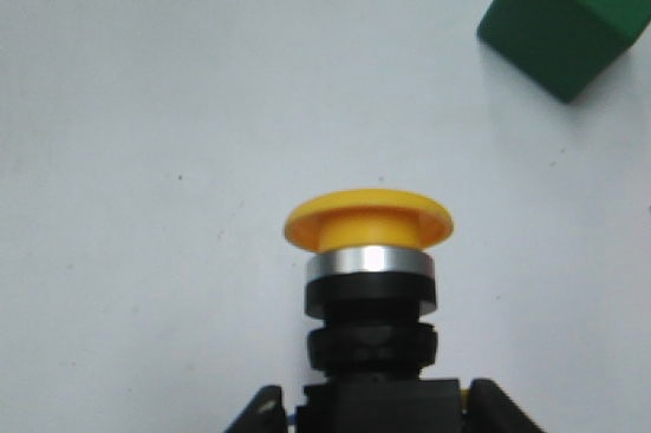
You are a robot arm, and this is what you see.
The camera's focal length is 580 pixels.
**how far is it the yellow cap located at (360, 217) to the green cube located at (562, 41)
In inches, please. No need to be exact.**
As the crow flies, the yellow cap located at (360, 217) to the green cube located at (562, 41) is 6 inches.

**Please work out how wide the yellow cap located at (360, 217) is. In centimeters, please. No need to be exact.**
The yellow cap located at (360, 217) has a width of 1 centimeter.

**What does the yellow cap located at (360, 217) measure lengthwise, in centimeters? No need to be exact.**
Along its longest axis, the yellow cap located at (360, 217) measures 3 centimeters.

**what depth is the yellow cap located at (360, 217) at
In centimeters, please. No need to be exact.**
The camera sees the yellow cap located at (360, 217) at a depth of 11 centimeters.

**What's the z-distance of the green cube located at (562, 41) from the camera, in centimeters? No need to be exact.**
The depth of the green cube located at (562, 41) is 21 centimeters.

